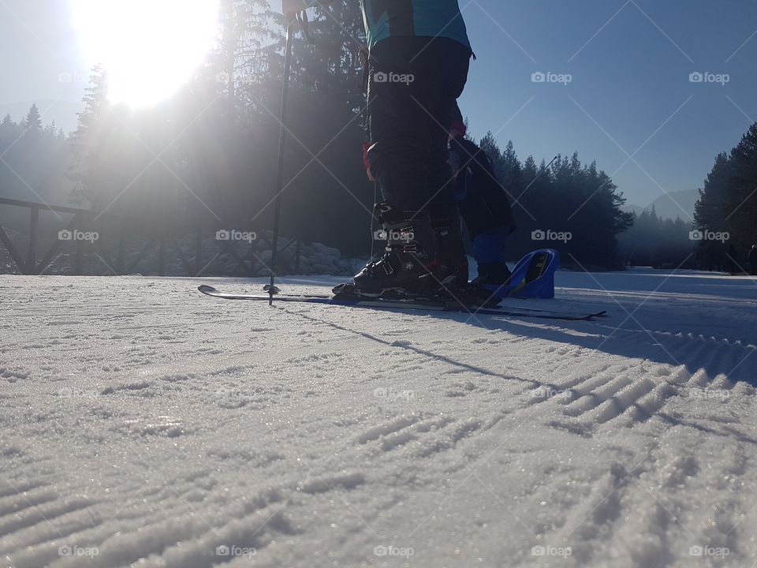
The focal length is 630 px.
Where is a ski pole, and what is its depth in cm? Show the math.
Position in the image: (281, 147)
Opposite edges: (270, 303), (289, 19)
Apparent size = √((289 - 270)² + (303 - 19)²) = 285 px
True size ≈ 115.6 cm
Depth = focal length × true size / apparent size = 630 × 115.6 / 285 = 255.5 cm
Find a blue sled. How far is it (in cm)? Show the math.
Position in the image: (531, 276)
Opposite edges: (500, 297), (559, 258)
Apparent size = √((559 - 500)² + (297 - 258)²) = 71 px
True size ≈ 33.5 cm
Depth = focal length × true size / apparent size = 630 × 33.5 / 71 = 297.3 cm
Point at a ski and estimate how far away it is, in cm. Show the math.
Position in the image: (403, 304)
Opposite edges: (198, 288), (605, 313)
Apparent size = √((605 - 198)² + (313 - 288)²) = 408 px
True size ≈ 141.5 cm
Depth = focal length × true size / apparent size = 630 × 141.5 / 408 = 218.5 cm
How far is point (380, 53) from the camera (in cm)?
229.4
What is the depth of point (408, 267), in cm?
229.9
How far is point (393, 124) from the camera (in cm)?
228.7
